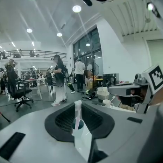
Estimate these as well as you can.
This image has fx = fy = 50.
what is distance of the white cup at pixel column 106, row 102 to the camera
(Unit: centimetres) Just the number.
49.6
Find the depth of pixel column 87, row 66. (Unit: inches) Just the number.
161.2
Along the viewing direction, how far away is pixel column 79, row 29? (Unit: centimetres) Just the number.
327.4
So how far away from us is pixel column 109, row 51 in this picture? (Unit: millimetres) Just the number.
2457
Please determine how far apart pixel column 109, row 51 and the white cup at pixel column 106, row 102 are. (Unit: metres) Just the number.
2.968
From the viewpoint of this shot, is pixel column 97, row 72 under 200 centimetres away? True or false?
False
